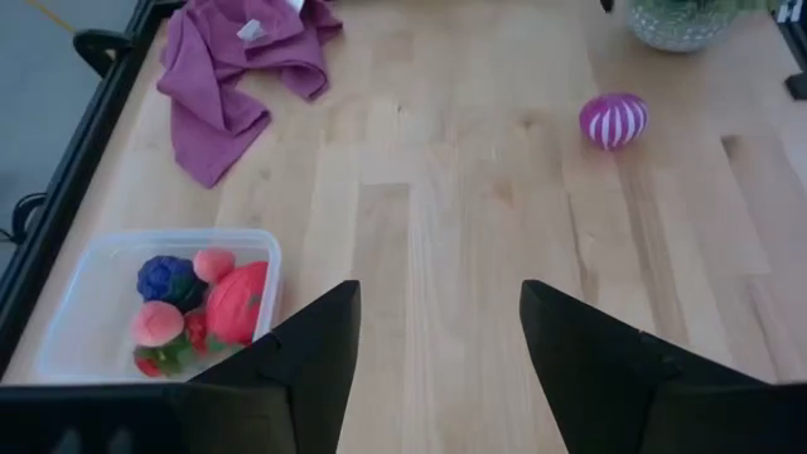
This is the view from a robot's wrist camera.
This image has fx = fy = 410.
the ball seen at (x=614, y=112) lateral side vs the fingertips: right
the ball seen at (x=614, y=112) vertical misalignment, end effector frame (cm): up 3
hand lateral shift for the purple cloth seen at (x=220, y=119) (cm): left 21
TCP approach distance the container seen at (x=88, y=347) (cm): 18
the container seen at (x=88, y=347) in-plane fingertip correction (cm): left 27 / down 14
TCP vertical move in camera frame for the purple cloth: up
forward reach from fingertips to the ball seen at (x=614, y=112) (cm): 25
